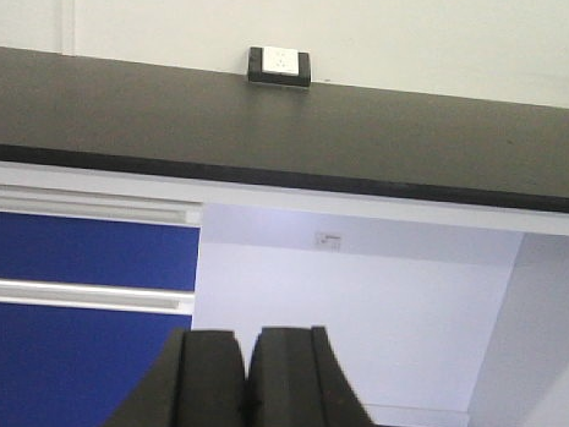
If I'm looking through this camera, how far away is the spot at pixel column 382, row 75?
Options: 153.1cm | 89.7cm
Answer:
153.1cm
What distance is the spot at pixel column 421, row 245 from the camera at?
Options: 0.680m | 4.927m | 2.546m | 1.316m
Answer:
1.316m
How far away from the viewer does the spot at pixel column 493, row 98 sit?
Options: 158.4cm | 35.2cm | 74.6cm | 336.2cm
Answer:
158.4cm
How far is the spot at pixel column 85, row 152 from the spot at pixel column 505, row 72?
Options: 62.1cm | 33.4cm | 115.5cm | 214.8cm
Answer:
115.5cm
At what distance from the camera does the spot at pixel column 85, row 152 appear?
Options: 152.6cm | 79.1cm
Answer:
79.1cm
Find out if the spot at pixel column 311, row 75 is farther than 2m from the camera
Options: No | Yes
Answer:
No
